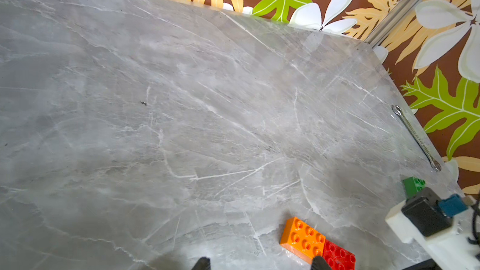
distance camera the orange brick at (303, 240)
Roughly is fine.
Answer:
24 centimetres from the camera.
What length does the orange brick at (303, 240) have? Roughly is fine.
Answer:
Roughly 5 centimetres.
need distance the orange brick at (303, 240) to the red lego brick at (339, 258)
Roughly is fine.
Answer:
~5 centimetres
